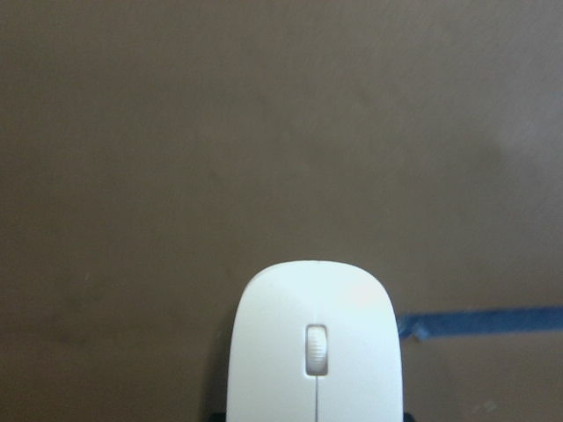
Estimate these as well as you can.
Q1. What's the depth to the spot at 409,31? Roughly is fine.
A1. 0.16 meters

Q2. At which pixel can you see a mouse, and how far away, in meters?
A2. 314,352, 0.12 meters

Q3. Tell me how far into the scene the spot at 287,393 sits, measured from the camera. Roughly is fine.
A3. 0.12 meters

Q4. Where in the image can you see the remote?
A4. remote not visible

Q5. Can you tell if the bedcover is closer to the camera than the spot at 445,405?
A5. not in the image

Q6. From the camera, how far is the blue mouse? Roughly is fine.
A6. not visible

